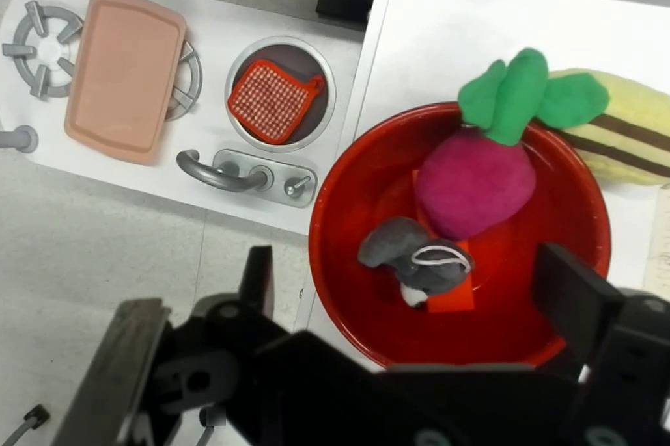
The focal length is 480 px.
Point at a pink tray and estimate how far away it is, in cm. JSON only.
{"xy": [124, 79], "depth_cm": 70.6}
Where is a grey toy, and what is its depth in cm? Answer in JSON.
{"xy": [434, 273], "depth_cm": 27.3}
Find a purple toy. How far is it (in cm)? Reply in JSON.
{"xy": [476, 183], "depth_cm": 24.5}
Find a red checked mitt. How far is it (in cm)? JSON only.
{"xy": [273, 101], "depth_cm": 72.5}
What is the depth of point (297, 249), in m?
1.238
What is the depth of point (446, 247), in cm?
26.9
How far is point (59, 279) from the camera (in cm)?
134.0
